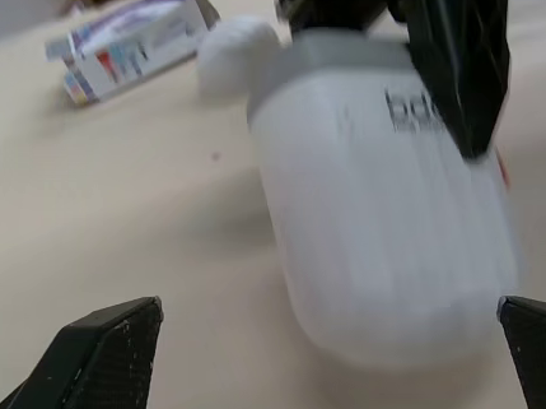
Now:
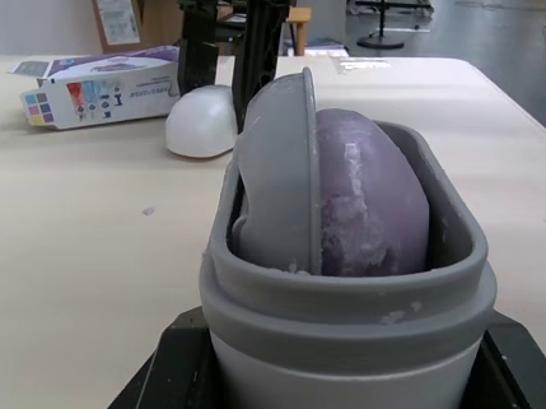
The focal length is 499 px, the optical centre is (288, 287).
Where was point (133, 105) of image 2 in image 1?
[158, 55]
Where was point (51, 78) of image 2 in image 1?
[81, 54]
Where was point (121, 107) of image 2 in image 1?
[149, 61]
